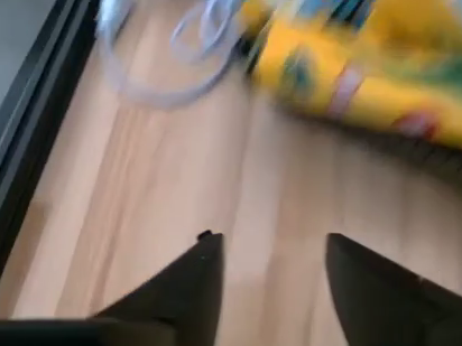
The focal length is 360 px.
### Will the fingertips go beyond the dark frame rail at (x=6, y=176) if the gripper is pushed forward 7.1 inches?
Yep.

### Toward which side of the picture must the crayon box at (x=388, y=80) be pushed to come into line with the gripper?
Left.

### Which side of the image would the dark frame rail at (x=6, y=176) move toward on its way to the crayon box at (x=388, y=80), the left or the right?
Right.

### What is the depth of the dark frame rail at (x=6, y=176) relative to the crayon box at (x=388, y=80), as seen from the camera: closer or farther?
Farther.

